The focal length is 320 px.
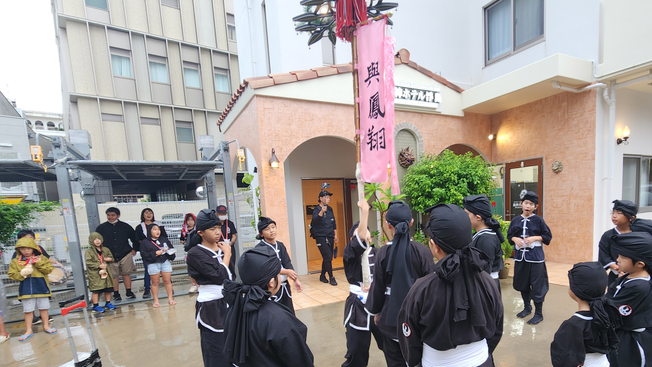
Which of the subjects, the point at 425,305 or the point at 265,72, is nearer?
the point at 425,305

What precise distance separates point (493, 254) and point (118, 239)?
623cm

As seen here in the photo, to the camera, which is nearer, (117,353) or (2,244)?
(117,353)

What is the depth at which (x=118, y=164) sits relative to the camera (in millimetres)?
5795

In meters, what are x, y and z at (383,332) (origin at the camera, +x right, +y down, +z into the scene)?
(0.48, 1.15, 2.49)

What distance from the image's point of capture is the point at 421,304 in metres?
1.68

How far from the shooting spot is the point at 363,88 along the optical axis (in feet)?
13.3

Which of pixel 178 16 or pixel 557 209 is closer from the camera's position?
pixel 557 209

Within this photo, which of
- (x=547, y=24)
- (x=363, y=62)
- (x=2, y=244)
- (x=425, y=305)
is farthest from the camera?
(x=2, y=244)

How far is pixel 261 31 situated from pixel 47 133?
21.7 metres

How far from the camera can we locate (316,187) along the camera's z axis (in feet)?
26.7

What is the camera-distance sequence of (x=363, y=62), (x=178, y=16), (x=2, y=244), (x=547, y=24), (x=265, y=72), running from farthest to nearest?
1. (x=178, y=16)
2. (x=265, y=72)
3. (x=2, y=244)
4. (x=547, y=24)
5. (x=363, y=62)

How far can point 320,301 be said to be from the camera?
5.48 metres

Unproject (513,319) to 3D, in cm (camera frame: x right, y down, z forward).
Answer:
(256, 184, 402)

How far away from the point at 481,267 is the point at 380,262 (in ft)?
3.64

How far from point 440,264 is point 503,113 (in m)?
7.35

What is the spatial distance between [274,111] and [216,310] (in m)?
3.82

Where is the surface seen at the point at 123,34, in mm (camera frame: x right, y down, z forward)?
(-8728, -6661, 15472)

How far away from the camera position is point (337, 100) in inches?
252

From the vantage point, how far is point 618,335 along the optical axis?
6.14 ft

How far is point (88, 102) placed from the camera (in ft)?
49.1

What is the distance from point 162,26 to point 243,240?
13.6 meters

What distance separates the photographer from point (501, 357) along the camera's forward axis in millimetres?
3180
